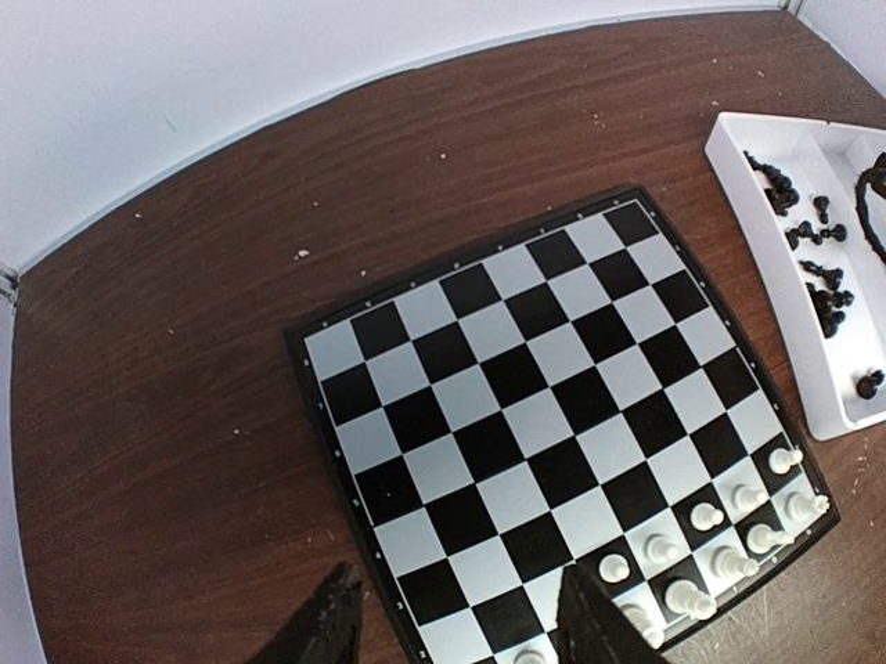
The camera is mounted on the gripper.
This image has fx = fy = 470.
Looking at the corner square seen at (380, 331), how wide is it?
about 3.0 centimetres
Which object has the greater depth, the white pawn seen at (684, 598) or the corner square seen at (380, 331)?
the corner square
Please report the distance between the lens and the white tray.
about 29.8 centimetres
How far does the white tray seen at (828, 165) sit from the corner square seen at (380, 331)?
about 40.4 centimetres
